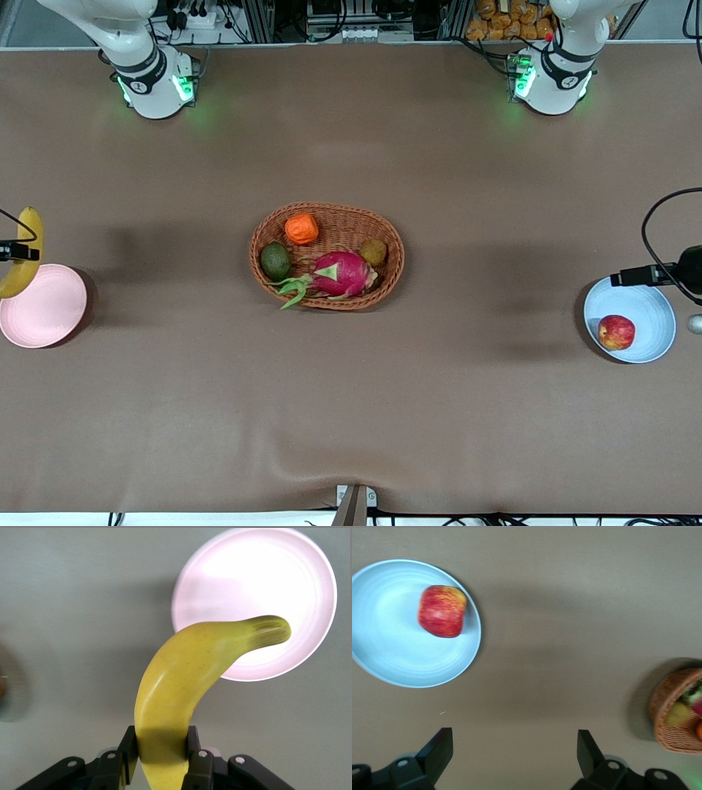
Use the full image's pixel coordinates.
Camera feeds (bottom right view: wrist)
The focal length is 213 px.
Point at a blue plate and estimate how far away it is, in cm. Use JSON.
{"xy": [384, 653], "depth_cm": 34.3}
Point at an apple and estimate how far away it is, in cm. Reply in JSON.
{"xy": [442, 610], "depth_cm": 27.7}
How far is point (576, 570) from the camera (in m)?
0.375
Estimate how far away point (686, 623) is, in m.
0.475
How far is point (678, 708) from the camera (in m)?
0.487
